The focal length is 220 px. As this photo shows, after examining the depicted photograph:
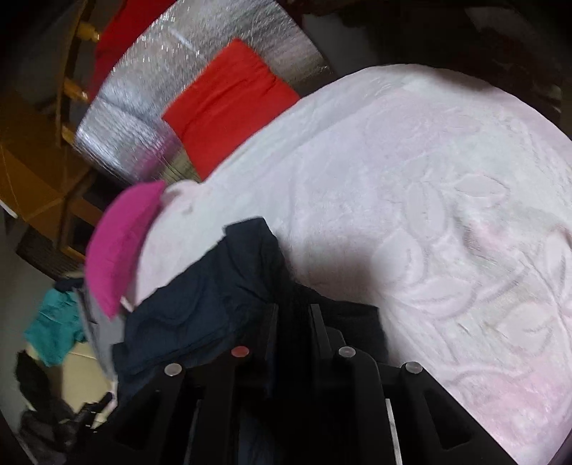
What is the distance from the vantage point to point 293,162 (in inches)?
12.62

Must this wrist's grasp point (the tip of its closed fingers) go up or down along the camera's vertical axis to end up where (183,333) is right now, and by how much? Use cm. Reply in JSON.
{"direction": "down", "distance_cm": 4.1}

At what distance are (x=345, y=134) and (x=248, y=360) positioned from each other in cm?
31.1

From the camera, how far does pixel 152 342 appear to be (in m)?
0.197

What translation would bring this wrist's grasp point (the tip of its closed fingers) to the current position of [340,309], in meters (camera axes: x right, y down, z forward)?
(0.033, 0.002, 0.013)

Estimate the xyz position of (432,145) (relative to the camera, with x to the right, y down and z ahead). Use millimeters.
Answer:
(159, -119, 185)

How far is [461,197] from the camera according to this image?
0.481 feet

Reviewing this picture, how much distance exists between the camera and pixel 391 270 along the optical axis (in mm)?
167

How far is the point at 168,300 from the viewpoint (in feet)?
0.677

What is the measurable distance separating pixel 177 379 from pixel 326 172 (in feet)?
0.876

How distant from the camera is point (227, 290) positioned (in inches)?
6.73

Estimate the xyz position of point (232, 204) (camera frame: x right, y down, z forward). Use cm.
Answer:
(-10.3, -8.6, 38.3)

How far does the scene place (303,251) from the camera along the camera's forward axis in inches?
9.01

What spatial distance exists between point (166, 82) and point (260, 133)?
0.528m

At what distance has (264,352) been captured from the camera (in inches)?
3.02

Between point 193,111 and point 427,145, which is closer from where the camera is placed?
point 427,145

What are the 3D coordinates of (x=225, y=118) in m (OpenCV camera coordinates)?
(-0.196, -0.405, 0.559)

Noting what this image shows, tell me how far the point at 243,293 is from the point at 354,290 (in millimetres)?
90

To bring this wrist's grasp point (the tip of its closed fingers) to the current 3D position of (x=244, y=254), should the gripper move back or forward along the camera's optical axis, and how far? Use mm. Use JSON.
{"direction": "forward", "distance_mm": 41}

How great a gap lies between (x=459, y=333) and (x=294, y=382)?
0.385ft

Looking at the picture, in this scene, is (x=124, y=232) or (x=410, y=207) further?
(x=124, y=232)

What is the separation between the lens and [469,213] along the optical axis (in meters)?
0.137

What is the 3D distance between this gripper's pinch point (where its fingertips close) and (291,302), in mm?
20

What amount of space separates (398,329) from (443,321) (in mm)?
36

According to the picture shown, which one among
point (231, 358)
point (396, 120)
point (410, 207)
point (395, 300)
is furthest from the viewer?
point (396, 120)

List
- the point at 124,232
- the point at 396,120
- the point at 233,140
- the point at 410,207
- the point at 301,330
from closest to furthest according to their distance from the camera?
the point at 301,330
the point at 410,207
the point at 396,120
the point at 124,232
the point at 233,140
